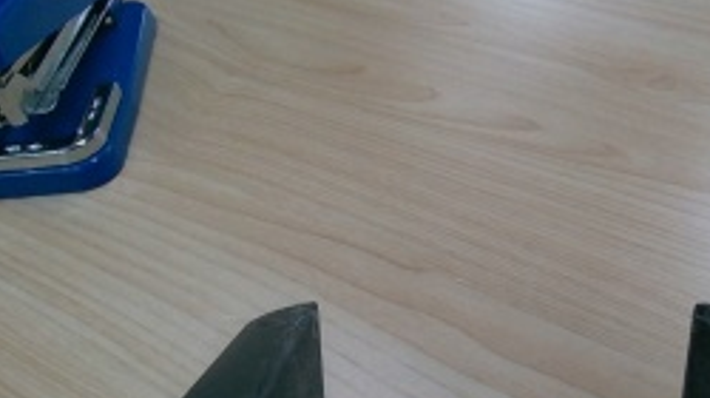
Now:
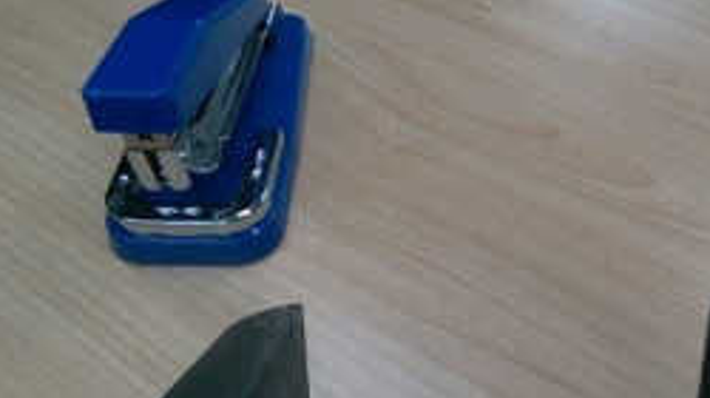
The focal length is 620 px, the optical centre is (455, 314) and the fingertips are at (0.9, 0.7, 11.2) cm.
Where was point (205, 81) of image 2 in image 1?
[33, 36]
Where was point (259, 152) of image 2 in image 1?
[96, 99]
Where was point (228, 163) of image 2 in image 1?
[66, 107]
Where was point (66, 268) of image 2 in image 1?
out of view
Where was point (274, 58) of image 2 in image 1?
[115, 34]
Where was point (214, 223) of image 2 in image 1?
[53, 153]
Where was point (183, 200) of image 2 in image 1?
[26, 138]
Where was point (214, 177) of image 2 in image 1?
[53, 118]
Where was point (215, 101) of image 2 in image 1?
[51, 59]
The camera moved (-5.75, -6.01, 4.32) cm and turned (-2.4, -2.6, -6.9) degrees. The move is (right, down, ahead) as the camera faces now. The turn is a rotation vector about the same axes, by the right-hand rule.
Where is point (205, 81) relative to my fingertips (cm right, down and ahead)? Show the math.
In image 1: (33, 36)
Lens distortion: small
Without the rotation = (33, 36) rotated by (2.4, 2.6, 6.9) degrees = (102, -34)
Shift in y = -34 - 81 = -115 px
Pixels from centre = -34 - 314 = -348 px
Depth = (focal length * move down - pixels from centre * move ahead) / shift = (620 * (-6.01) - (-348) * 4.32) / (-115) = (-3726.2 - (-1503.36)) / (-115) = -2222.84 / (-115) = 19.3 cm
Right of the camera = (x - centre x) * depth / focal length = (205 - 455) * 19.3 / 620 = -7.8 cm
Down from the camera = (y - centre y) * depth / focal length = (81 - 314) * 19.3 / 620 = -7.3 cm
Offset = (right, down, depth) - fingertips = (-7.8, -7.3, 19.3) - (0.9, 0.7, 11.2) = (-8.7, -8.0, 8.1) cm
Between the fingers? no
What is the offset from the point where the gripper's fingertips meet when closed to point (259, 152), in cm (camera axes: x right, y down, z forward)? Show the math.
In image 1: (96, 99)
Lens distortion: small
Without the rotation = (96, 99) rotated by (2.4, 2.6, 6.9) degrees = (156, 35)
Shift in y = 35 - 152 = -117 px
Pixels from centre = 35 - 314 = -279 px
Depth = (focal length * move down - pixels from centre * move ahead) / shift = (620 * (-6.01) - (-279) * 4.32) / (-117) = (-3726.2 - (-1205.28)) / (-117) = -2520.92 / (-117) = 21.5 cm
Right of the camera = (x - centre x) * depth / focal length = (259 - 455) * 21.5 / 620 = -6.8 cm
Down from the camera = (y - centre y) * depth / focal length = (152 - 314) * 21.5 / 620 = -5.6 cm
Offset = (right, down, depth) - fingertips = (-6.8, -5.6, 21.5) - (0.9, 0.7, 11.2) = (-7.7, -6.3, 10.3) cm
Between the fingers? no
